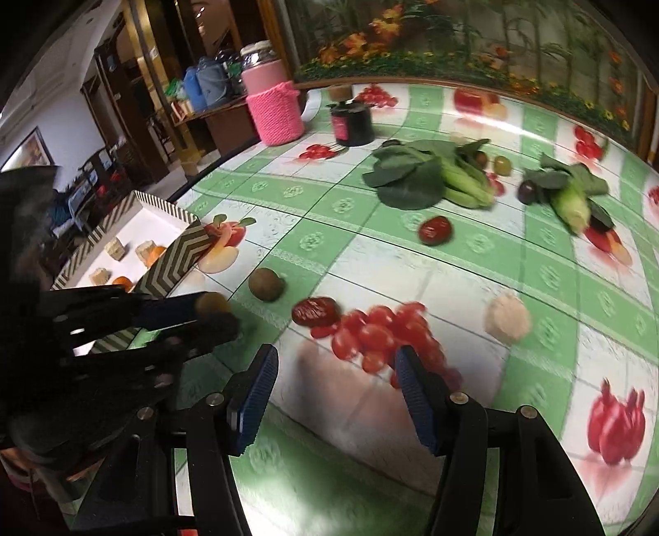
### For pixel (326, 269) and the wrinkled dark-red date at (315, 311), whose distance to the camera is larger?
Pixel (326, 269).

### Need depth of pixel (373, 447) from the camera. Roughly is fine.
Approx. 11cm.

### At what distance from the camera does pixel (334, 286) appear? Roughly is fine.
Approx. 17cm.

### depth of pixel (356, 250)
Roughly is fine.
Approx. 19cm.

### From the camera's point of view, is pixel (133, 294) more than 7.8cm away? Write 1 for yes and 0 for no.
1

